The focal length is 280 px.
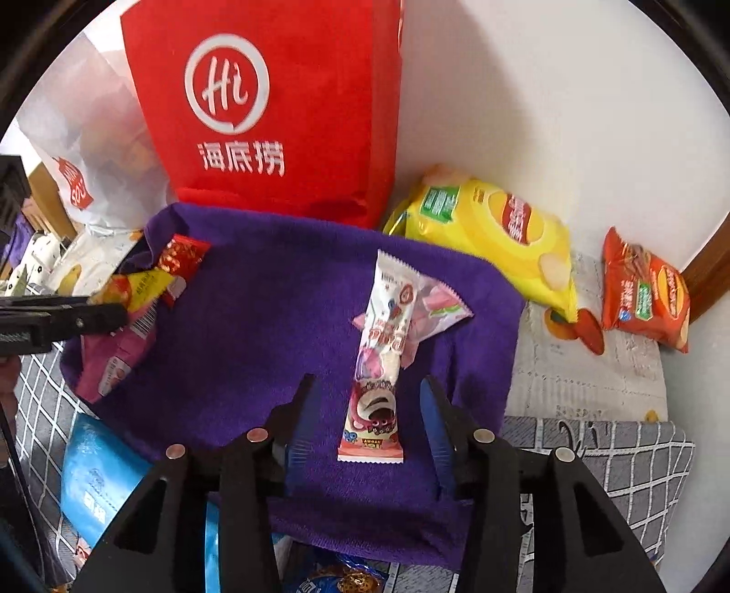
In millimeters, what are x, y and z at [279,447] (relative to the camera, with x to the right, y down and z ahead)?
(-25, 37, 68)

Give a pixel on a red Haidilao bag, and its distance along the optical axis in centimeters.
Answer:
(283, 105), 14.0 centimeters

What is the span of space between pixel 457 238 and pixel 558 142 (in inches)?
6.12

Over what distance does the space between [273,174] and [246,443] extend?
194mm

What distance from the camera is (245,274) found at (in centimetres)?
22.2

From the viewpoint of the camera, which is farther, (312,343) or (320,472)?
(312,343)

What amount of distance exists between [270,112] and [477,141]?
19.0 cm

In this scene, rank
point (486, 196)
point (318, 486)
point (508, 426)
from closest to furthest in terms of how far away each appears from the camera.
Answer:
point (318, 486) < point (508, 426) < point (486, 196)

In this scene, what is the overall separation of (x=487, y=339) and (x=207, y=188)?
0.275m

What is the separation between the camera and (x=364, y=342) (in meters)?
0.160

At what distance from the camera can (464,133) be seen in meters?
0.221

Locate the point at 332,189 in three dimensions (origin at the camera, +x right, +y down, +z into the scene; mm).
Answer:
(-28, -88, 191)

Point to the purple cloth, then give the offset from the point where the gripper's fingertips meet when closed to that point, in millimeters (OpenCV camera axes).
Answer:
[274, 319], offset (-73, -30, 72)

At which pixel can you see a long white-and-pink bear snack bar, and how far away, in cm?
[381, 351], 15.7 cm

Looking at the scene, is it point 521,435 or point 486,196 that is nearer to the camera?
point 521,435

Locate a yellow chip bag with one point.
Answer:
(497, 228)

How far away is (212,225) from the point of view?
232 mm

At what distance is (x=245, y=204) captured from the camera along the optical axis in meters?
0.225

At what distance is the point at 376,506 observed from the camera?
0.446ft

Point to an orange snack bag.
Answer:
(643, 292)

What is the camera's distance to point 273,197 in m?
0.210

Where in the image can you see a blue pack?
[101, 479]

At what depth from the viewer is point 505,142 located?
21.4 cm
